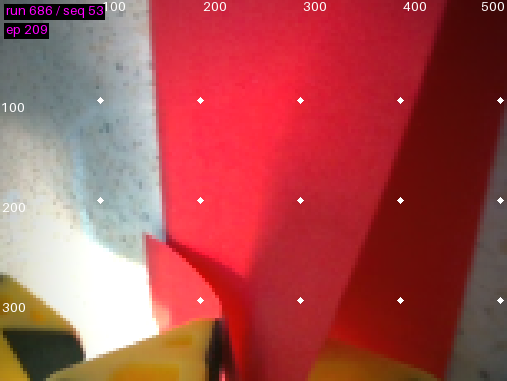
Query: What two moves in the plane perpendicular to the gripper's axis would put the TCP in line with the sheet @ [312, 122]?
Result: right by 0.6 inches; up by 1.9 inches
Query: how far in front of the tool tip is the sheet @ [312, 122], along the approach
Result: 0.4 inches
